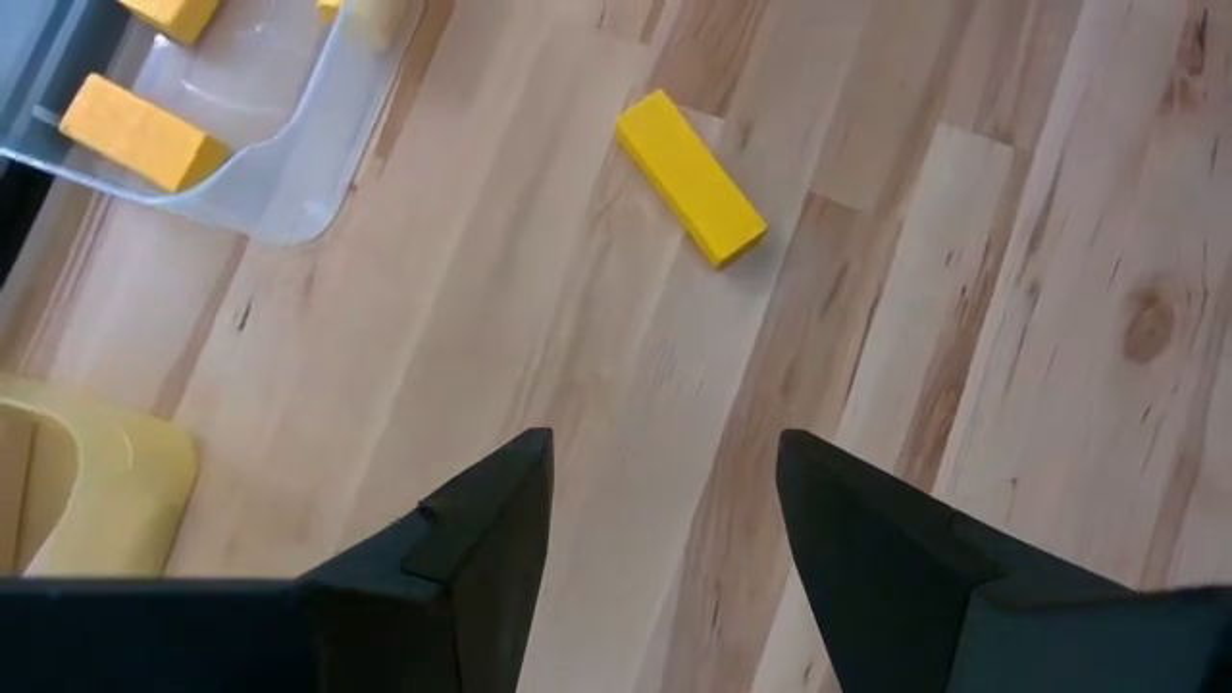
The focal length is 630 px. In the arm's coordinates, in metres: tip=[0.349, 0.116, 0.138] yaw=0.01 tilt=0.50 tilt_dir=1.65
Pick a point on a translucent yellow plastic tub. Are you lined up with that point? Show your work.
Translucent yellow plastic tub: at (112, 459)
Going straight down, the gripper lands at: (661, 452)
Error right in the image ~ -0.184 m
Error up in the image ~ -0.001 m
Image right, in the arm's axes = (cos(yaw), sin(yaw)) = (cos(0.01), sin(0.01)) = (1.000, 0.010)
Image up, in the arm's axes = (-sin(yaw), cos(yaw)) = (-0.010, 1.000)
Move = error right * image right + error up * image up = -0.184 * (1.000, 0.010) + (-0.001) * (-0.010, 1.000) = (-0.184, -0.003) m
Goal = tip + move = (0.349, 0.116) + (-0.184, -0.003) = (0.165, 0.113) m
Length of the move = sqrt((-0.184)**2 + (-0.003)**2) = 0.184 m
Lined up (within 0.02 m)? 0.184 >= 0.02, so no
